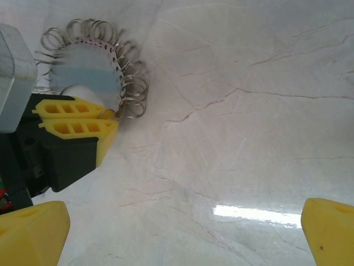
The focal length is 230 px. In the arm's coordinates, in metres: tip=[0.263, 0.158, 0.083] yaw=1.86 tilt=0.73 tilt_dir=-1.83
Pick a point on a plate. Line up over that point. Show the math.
Plate: at (85, 75)
Spot straight below the gripper: (253, 167)
Offset right in the image ≈ -0.188 m
Offset up in the image ≈ 0.072 m
Image right, in the arm's axes = (cos(yaw), sin(yaw)) = (cos(1.86), sin(1.86)) = (-0.285, 0.958)
Image up, in the arm's axes = (-sin(yaw), cos(yaw)) = (-0.958, -0.285)
Move = offset right · image right + offset up · image up = -0.188 · (-0.285, 0.958) + 0.072 · (-0.958, -0.285) = (-0.015, -0.201) m
Target = tip + move = (0.263, 0.158) + (-0.015, -0.201) = (0.248, -0.043) m
Distance to move = √((-0.015)² + (-0.201)²) = 0.202 m
Lined up before the move (within 0.02 m)? 0.202 ≥ 0.02, so no
